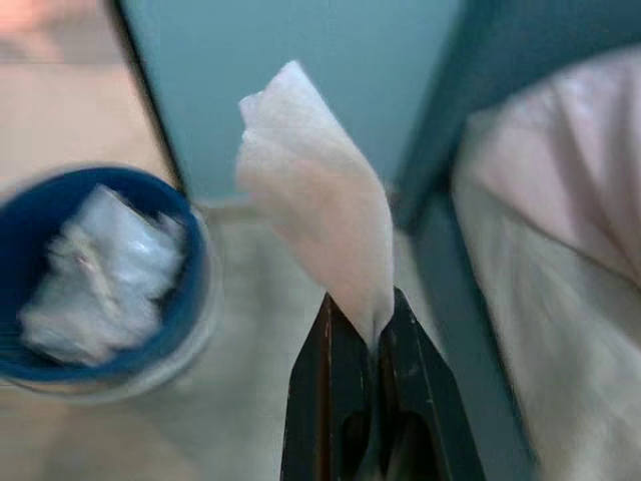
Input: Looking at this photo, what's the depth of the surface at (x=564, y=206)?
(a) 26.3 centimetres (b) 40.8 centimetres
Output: b
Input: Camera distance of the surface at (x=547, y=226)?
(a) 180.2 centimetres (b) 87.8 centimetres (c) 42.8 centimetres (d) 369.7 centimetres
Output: c
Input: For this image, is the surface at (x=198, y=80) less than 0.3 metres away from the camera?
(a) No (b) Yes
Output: a
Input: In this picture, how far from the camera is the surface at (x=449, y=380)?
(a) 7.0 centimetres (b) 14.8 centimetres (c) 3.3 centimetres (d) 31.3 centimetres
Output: a
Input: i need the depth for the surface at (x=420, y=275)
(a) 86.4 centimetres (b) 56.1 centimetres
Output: a
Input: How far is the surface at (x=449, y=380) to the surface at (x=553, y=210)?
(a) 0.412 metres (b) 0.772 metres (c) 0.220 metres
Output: a
